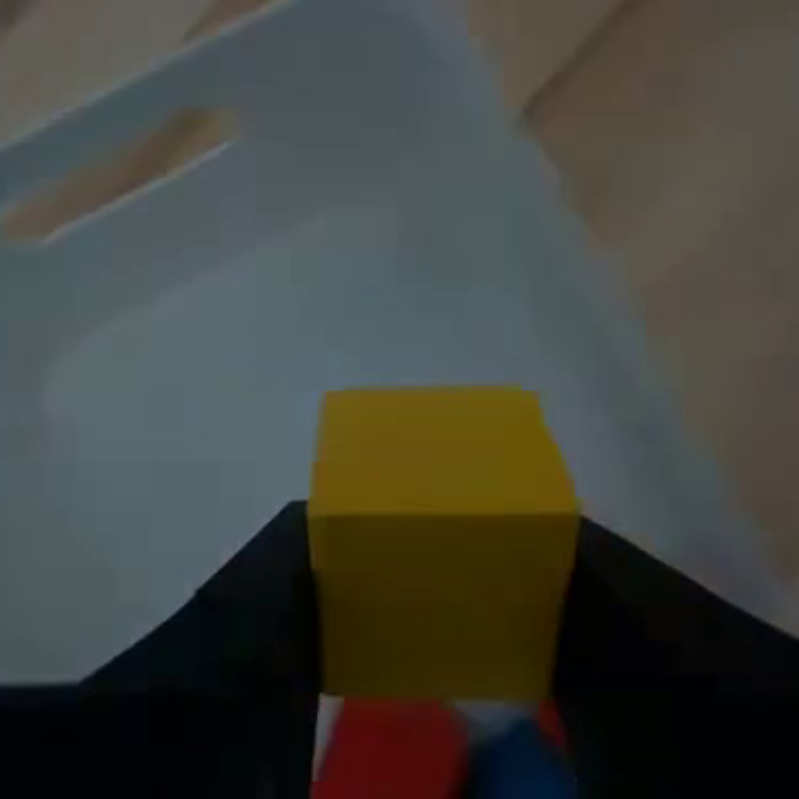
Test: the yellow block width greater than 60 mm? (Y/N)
N

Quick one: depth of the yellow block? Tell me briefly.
Roughly 78 mm.

